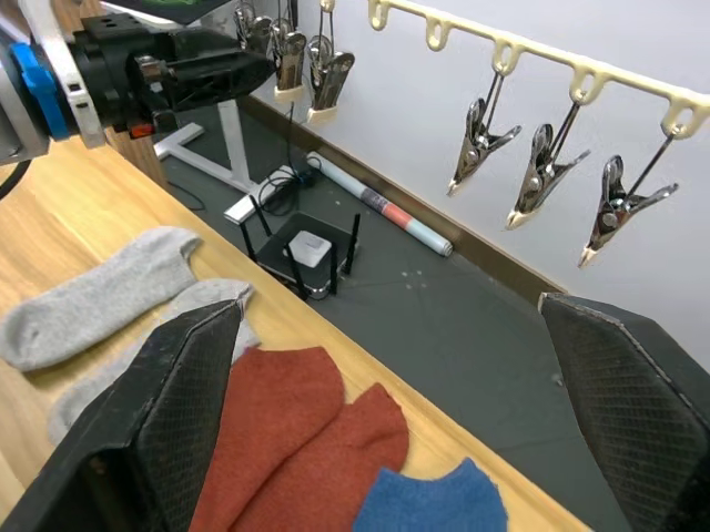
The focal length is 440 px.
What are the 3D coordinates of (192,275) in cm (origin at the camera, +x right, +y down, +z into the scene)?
(-14.9, 0.8, 40.5)

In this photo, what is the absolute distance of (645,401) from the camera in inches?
2.74

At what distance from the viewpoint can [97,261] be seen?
1.384ft

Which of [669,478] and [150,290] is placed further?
[150,290]

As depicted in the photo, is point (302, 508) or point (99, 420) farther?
point (302, 508)

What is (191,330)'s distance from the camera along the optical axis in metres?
0.079

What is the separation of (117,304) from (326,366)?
0.191 m

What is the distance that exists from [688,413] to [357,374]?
0.307 m

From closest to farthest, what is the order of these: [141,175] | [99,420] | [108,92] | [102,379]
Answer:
[99,420] < [108,92] < [102,379] < [141,175]

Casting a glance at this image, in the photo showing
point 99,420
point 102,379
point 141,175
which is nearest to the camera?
point 99,420

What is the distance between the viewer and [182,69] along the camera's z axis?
24.7cm

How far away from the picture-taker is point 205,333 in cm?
8.2

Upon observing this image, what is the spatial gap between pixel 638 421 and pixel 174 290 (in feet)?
1.251

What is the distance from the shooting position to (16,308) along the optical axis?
35.4cm

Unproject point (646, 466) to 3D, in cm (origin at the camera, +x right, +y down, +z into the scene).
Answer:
(4.8, 3.2, 6.9)

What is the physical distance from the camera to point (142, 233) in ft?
1.405

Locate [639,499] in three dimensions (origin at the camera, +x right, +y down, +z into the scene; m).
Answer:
(0.047, 0.038, 0.069)

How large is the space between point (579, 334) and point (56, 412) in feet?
1.220

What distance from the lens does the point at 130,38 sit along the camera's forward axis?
0.771 feet

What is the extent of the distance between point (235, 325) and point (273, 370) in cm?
25.7

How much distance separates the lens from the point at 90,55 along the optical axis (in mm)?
229

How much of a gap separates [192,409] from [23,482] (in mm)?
326
